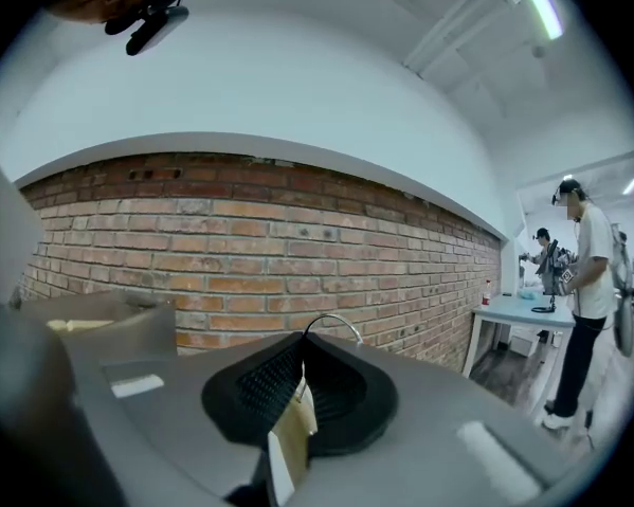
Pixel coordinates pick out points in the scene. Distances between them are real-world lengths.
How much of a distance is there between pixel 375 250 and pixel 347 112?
534mm

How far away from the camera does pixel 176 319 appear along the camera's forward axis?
14.34 inches

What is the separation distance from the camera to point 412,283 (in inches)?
27.22

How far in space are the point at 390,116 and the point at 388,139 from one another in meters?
0.166

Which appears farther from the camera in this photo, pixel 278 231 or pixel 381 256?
pixel 381 256

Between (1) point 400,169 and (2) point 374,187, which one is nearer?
(1) point 400,169

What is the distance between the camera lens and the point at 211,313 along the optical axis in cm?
40.6

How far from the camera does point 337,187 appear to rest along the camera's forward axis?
0.585m

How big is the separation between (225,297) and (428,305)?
3.006 ft

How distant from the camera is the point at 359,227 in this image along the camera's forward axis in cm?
60.6

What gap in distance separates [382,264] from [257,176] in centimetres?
57.4

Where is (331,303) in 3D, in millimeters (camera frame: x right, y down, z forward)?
(52, 173, 542)

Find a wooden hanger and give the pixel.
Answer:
(292,433)

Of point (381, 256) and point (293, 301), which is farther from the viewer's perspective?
point (381, 256)

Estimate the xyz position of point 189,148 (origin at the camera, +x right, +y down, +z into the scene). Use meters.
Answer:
(-0.383, -0.324, 0.354)

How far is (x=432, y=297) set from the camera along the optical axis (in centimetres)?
74.5

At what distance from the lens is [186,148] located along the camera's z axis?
35.0cm

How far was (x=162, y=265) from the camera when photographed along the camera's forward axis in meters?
0.363
